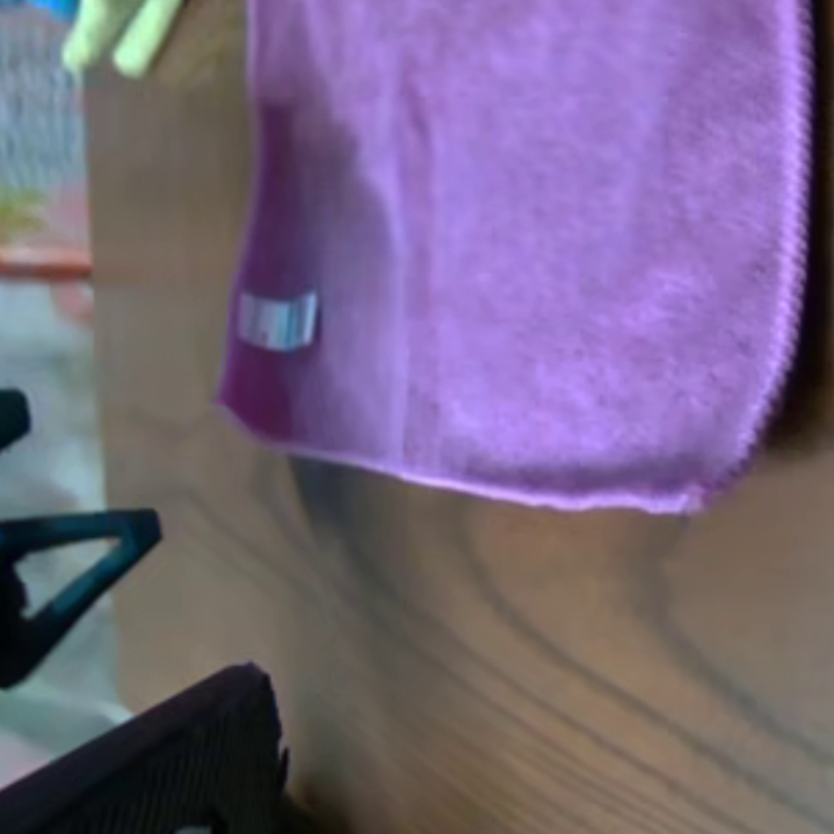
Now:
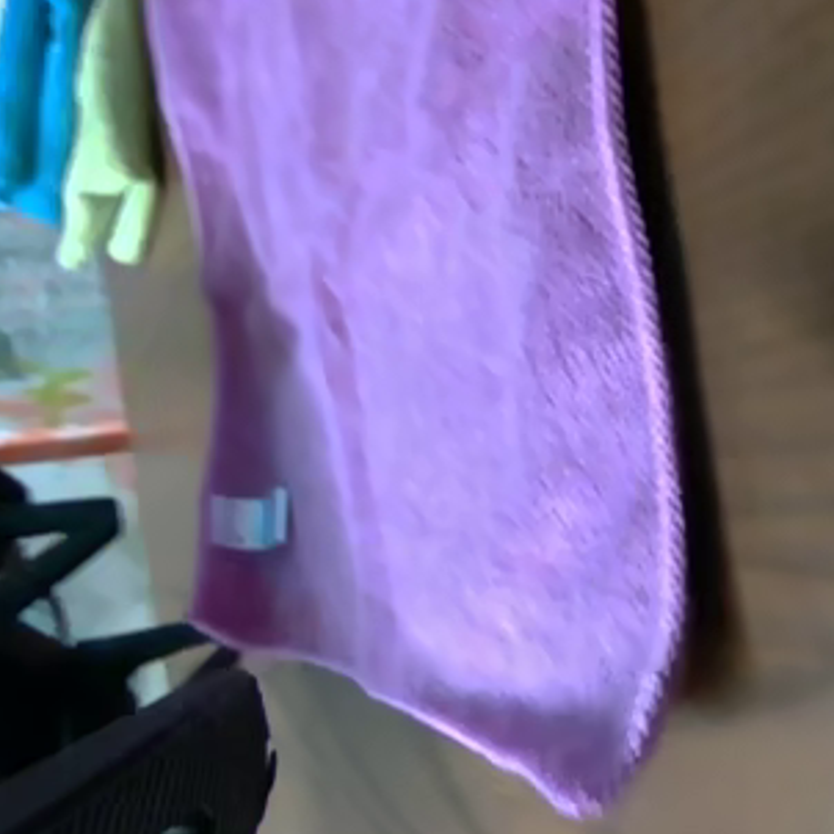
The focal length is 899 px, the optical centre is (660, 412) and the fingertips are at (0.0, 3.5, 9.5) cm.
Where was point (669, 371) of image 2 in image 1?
[813, 147]
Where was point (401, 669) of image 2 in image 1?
[440, 455]
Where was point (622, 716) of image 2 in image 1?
[716, 447]
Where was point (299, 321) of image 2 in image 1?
[368, 124]
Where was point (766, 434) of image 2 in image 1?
out of view
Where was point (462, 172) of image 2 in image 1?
out of view
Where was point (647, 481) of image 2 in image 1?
[769, 246]
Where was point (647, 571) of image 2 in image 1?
[756, 323]
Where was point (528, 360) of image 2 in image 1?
[663, 140]
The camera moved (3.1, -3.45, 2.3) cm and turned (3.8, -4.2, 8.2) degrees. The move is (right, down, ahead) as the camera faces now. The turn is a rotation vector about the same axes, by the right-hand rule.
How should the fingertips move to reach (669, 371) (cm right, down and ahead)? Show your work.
Same point in image 1: (813, 147)
Lens distortion: small
Without the rotation = (813, 147) rotated by (-3.8, 4.2, -8.2) degrees = (843, 184)
Parallax in y = 184 - 371 = -187 px
Pixels from centre = 184 - 412 = -228 px
Depth = (focal length * move down - pixels from centre * move ahead) / parallax = (899 * (-3.45) - (-228) * 2.3) / (-187) = (-3101.55 - (-524.4)) / (-187) = -2577.15 / (-187) = 13.8 cm
Right of the camera = (x - centre x) * depth / focal length = (669 - 660) * 13.8 / 899 = 0.1 cm
Down from the camera = (y - centre y) * depth / focal length = (371 - 412) * 13.8 / 899 = -0.6 cm
From the fingertips = (right, down, depth) - fingertips = (0.1, -0.6, 13.8) - (0.0, 3.5, 9.5) = (0.1, -4.1, 4.3) cm
Is that point where the fingertips would close? no
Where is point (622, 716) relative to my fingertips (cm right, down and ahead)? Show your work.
Same point in image 1: (716, 447)
Lens distortion: small
Without the rotation = (716, 447) rotated by (-3.8, 4.2, -8.2) degrees = (792, 494)
Parallax in y = 494 - 716 = -222 px
Pixels from centre = 494 - 412 = 82 px
Depth = (focal length * move down - pixels from centre * move ahead) / parallax = (899 * (-3.45) - 82 * 2.3) / (-222) = (-3101.55 - 188.6) / (-222) = -3290.15 / (-222) = 14.8 cm
Right of the camera = (x - centre x) * depth / focal length = (622 - 660) * 14.8 / 899 = -0.6 cm
Down from the camera = (y - centre y) * depth / focal length = (716 - 412) * 14.8 / 899 = 5.0 cm
From the fingertips = (right, down, depth) - fingertips = (-0.6, 5.0, 14.8) - (0.0, 3.5, 9.5) = (-0.6, 1.5, 5.3) cm
Is that point where the fingertips would close? no
